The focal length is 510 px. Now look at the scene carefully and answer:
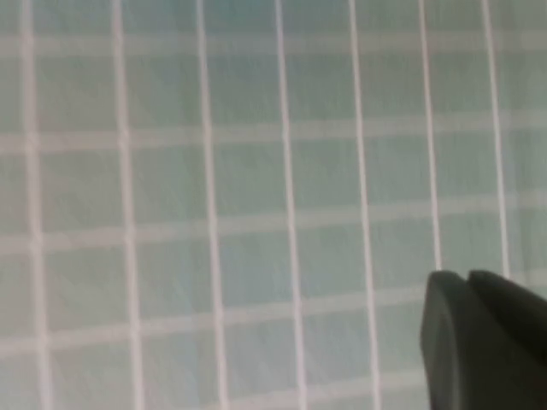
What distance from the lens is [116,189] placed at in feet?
0.80

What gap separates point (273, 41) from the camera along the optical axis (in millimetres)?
264

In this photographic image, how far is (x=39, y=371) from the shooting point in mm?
237

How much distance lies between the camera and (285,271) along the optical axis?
0.26 meters

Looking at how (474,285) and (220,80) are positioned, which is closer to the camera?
(474,285)

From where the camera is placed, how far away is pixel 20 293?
9.24 inches

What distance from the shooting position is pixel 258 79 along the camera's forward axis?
26.2 centimetres

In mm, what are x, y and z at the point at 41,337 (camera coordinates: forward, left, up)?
(237, 102, -58)

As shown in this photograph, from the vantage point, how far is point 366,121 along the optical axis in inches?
10.80

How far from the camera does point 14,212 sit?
0.23 metres

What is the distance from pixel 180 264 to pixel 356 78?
0.438ft

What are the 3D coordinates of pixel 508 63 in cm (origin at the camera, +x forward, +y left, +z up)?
(29.3, -13.6, 8.3)

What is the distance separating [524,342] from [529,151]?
24.1cm

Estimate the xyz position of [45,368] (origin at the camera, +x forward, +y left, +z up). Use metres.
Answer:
(0.237, 0.100, -0.072)

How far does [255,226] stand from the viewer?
0.26 metres

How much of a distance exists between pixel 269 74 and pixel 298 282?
10.7 centimetres

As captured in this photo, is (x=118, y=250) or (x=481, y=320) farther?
(x=118, y=250)

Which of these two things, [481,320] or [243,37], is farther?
[243,37]

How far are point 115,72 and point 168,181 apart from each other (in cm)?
5.7

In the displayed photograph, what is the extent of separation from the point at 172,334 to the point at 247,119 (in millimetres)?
112

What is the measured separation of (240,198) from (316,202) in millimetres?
40
